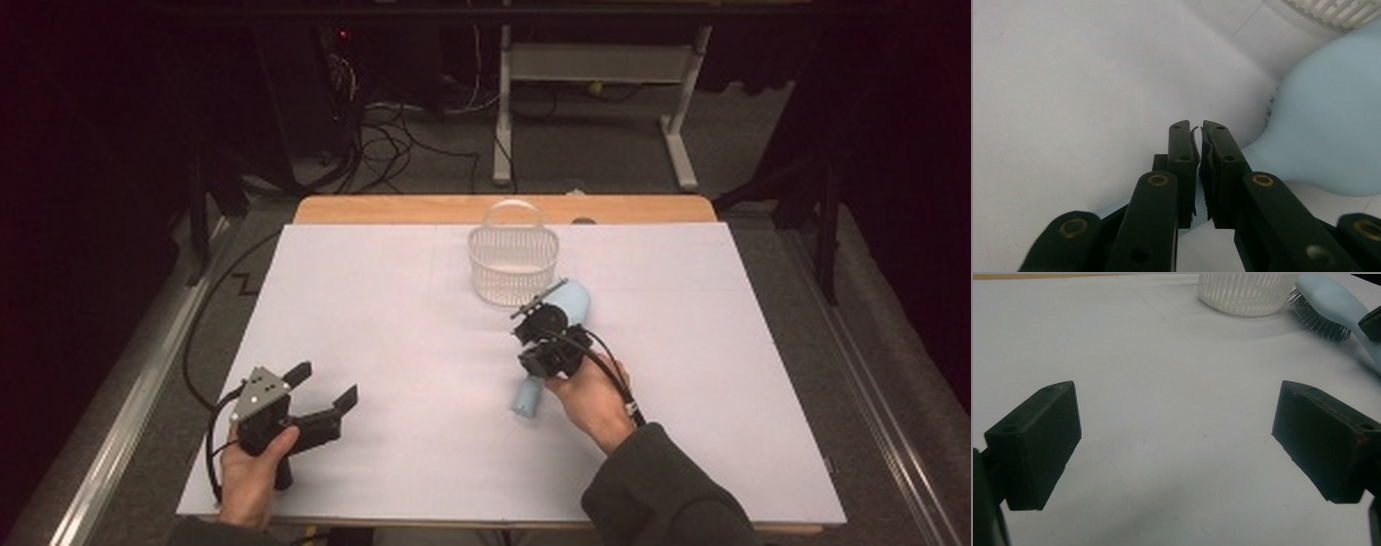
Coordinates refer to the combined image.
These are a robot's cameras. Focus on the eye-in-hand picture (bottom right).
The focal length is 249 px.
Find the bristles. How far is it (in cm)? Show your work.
Position in the image: (1318, 322)
Endpoints: (1290, 299), (1343, 341)
Apparent size = √((1343 − 1290)² + (341 − 299)²) = 68 px
Actual size ≈ 8.8 cm
Distance from the camera = focal length × actual size / apparent size = 249 × 8.8 / 68 = 32.2 cm
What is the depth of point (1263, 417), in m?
0.191
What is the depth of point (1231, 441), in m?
0.169
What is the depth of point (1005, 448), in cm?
6.5
